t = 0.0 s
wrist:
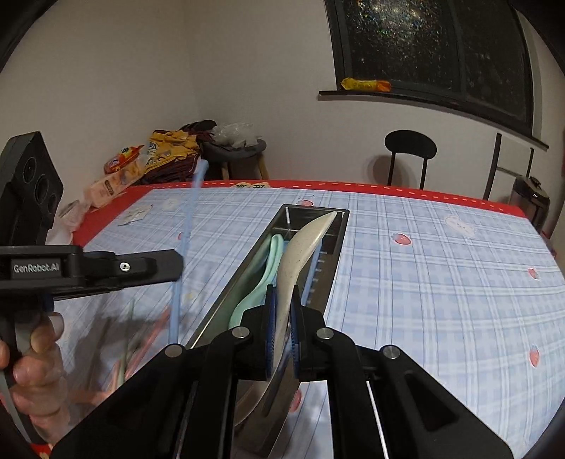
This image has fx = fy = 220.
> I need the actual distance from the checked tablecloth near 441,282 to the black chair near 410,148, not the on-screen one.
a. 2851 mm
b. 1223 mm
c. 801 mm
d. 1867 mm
c. 801 mm
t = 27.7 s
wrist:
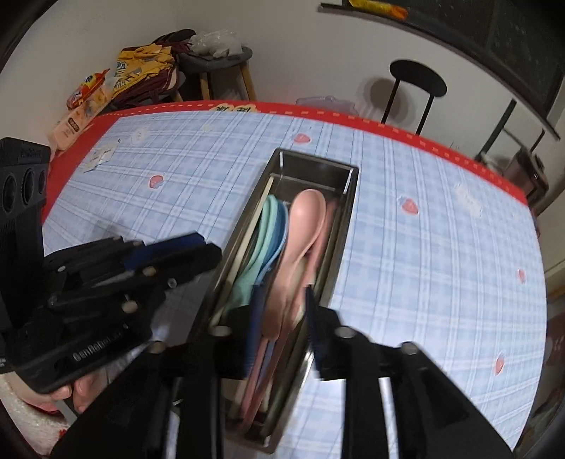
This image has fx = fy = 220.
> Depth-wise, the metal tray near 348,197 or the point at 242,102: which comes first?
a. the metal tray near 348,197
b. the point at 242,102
a. the metal tray near 348,197
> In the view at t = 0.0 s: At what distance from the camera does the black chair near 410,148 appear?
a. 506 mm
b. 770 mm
b. 770 mm
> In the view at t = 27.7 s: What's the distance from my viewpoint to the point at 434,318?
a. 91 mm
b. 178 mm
b. 178 mm
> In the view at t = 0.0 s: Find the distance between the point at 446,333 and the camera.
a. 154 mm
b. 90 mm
a. 154 mm
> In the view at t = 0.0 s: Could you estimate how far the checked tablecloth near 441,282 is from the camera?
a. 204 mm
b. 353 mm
a. 204 mm
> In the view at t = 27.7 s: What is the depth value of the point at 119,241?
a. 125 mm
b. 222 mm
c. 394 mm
a. 125 mm
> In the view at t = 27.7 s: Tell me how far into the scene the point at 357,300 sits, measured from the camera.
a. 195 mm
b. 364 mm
a. 195 mm
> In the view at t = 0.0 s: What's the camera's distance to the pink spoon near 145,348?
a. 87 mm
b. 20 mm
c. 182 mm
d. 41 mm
c. 182 mm
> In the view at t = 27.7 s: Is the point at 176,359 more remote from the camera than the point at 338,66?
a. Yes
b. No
b. No
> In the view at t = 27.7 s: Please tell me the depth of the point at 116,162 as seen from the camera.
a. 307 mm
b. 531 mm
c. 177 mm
a. 307 mm
